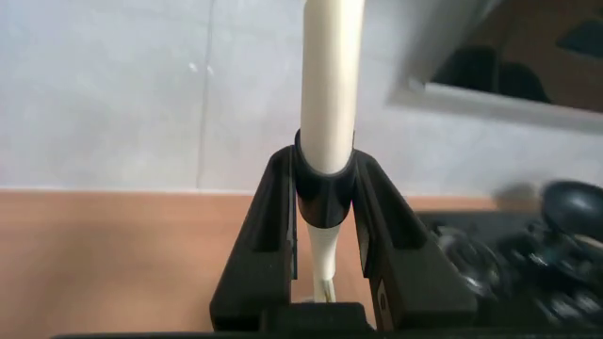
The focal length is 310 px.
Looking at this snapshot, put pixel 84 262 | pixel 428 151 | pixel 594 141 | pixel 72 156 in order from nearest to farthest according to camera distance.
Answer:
pixel 84 262 → pixel 72 156 → pixel 428 151 → pixel 594 141

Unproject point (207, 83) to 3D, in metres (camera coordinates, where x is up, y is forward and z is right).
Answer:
(0.183, 0.622, -0.190)

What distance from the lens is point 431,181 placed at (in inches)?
41.06

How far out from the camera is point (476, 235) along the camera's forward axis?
0.935 metres

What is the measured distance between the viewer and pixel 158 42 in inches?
21.74

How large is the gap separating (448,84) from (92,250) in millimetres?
770

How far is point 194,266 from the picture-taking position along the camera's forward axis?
590 millimetres

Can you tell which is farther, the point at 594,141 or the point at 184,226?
the point at 594,141

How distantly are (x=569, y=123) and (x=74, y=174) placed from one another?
4.840 feet

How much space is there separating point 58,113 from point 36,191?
176mm

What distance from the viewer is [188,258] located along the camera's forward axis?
601 millimetres

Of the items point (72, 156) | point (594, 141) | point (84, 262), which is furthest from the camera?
point (594, 141)

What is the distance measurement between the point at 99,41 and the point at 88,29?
0.023m

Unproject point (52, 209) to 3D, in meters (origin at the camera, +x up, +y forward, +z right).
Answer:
(-0.074, 0.600, -0.496)

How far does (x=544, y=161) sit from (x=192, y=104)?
49.73 inches

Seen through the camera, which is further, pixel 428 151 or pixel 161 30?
pixel 428 151

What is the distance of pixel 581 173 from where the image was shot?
3.955 ft

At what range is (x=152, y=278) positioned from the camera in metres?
0.547

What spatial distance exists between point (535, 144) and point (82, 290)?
4.416ft

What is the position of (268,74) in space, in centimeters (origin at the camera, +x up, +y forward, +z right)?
(20.7, 64.6, -6.7)

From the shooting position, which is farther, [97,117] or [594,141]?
[594,141]

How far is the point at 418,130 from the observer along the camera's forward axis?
2.839 feet

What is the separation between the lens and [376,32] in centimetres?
65.0
